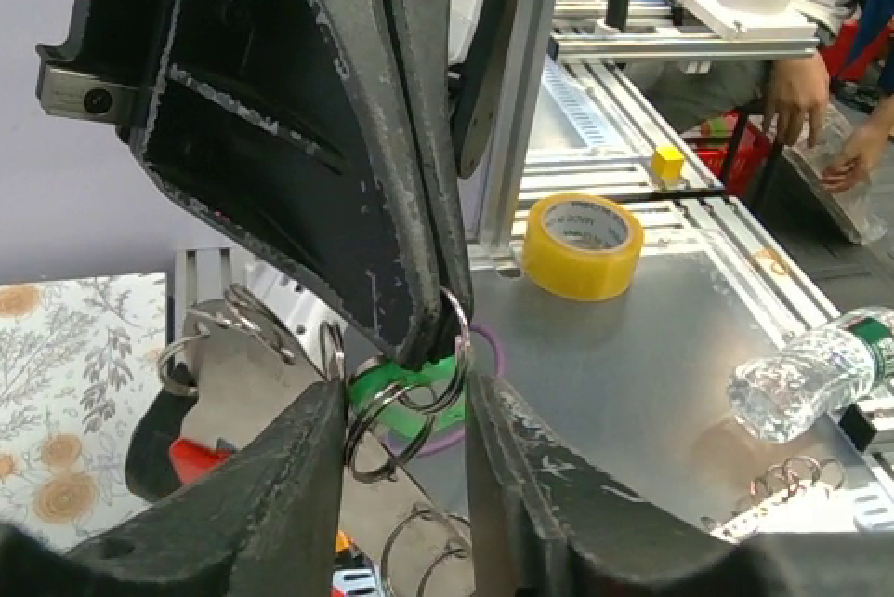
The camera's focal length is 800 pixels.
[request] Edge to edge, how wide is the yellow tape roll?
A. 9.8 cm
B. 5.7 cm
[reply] A
